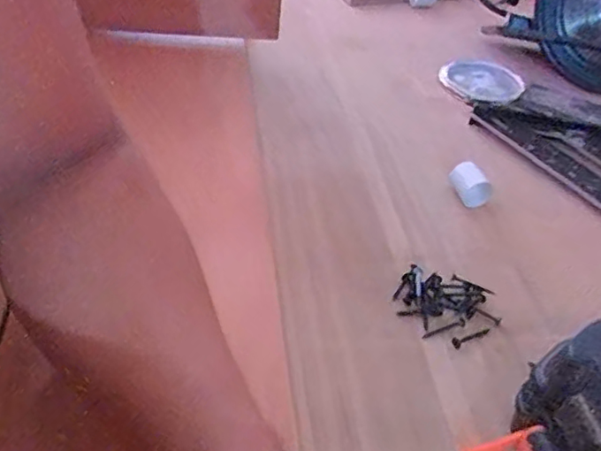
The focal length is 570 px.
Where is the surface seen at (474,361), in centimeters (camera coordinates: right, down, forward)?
(11.7, 9.1, 39.1)

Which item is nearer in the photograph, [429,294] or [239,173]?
[429,294]

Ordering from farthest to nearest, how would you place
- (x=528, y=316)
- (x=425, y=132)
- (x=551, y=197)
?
(x=425, y=132), (x=551, y=197), (x=528, y=316)

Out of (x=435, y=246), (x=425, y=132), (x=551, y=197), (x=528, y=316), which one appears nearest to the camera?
(x=528, y=316)

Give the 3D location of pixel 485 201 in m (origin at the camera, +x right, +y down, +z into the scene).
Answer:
(0.159, -0.021, 0.500)

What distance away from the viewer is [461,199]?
0.508m

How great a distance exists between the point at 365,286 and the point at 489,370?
0.106 metres

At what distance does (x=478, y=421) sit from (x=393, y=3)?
2.016 feet

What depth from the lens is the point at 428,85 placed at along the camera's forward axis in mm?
652

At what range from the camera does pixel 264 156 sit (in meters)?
0.543

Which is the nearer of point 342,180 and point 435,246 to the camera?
point 435,246

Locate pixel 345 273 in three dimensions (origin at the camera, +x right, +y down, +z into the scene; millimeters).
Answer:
(35, 38, 451)

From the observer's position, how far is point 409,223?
0.492 m

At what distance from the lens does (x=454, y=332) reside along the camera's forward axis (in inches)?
15.87

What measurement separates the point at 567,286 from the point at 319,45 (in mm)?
401

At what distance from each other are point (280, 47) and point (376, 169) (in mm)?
230

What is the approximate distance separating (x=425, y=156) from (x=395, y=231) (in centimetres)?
11.2

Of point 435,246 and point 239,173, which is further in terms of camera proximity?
point 239,173

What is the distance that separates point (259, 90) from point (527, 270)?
33.1 centimetres

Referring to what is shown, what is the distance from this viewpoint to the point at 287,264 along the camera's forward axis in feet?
1.478

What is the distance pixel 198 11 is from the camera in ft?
2.081

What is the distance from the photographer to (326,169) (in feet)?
1.800

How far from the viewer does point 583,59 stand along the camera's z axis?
2.063 ft
